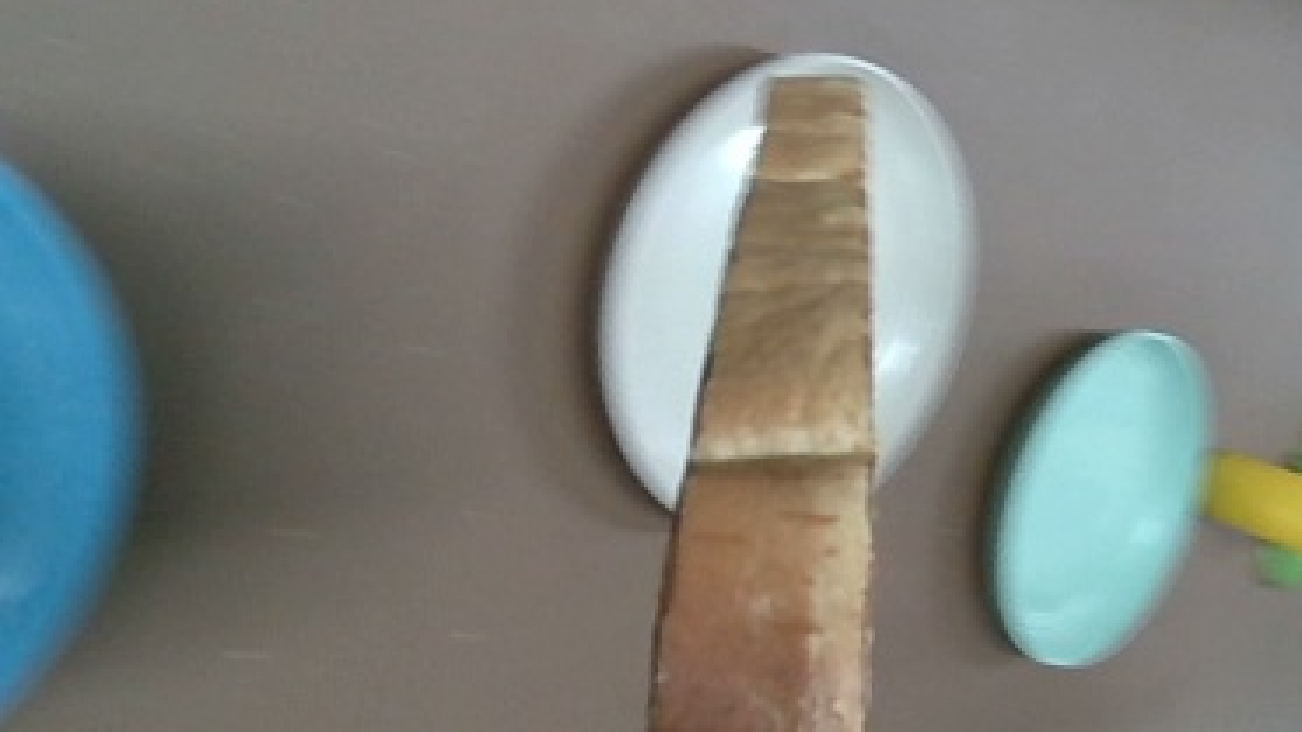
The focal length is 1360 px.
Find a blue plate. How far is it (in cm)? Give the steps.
Location: (1107, 467)
Endpoints: (1046, 663), (1156, 334)
Size in pixels = sqrt((1156 - 1046)**2 + (663 - 334)**2) = 347 px
Real size ~ 19.8 cm
Depth = focal length * real size / size in pixels = 1360 * 19.8 / 347 = 77.6 cm
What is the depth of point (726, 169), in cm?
52.6
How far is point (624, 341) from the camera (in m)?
0.504
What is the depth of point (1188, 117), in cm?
78.9
